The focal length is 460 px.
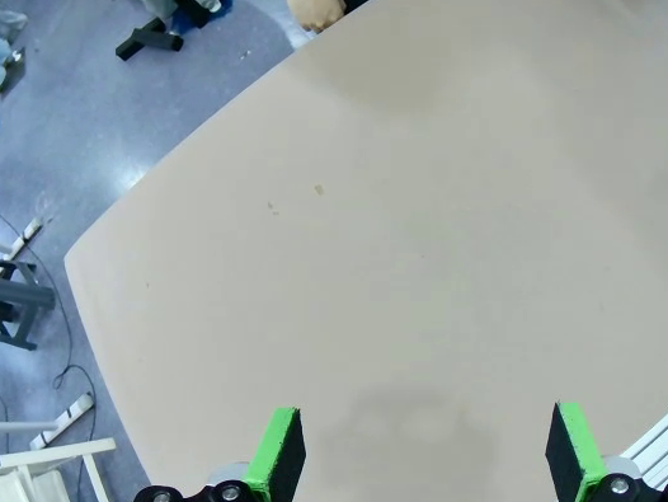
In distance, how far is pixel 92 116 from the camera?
6.310ft

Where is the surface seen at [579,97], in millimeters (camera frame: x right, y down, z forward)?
(264, -169, 429)

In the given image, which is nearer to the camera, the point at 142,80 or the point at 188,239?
the point at 188,239

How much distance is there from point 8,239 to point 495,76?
2400 mm

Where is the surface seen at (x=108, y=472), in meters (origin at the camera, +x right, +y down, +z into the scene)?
(-0.880, 0.843, 1.482)

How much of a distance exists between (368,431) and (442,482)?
0.088 m

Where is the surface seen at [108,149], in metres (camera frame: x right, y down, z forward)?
(-0.992, -0.451, 1.824)

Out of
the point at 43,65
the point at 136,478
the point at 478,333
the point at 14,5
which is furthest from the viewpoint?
the point at 14,5

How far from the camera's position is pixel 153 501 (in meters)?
0.086

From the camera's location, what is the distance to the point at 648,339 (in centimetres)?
35.7

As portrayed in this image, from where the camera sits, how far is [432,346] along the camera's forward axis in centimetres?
42.5

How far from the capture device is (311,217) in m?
0.494

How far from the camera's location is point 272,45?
1.678 meters

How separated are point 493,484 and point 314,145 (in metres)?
0.405

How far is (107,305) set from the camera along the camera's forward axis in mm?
562

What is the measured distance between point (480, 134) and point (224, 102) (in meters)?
1.421

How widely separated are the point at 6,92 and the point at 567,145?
125.68 inches

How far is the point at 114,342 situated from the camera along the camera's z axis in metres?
0.545

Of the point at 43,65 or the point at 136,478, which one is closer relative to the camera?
the point at 136,478

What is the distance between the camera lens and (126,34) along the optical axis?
6.559 ft

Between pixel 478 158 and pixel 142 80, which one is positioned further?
pixel 142 80

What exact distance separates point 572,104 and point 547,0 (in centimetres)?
15.7

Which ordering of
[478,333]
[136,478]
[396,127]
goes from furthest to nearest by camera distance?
1. [136,478]
2. [396,127]
3. [478,333]
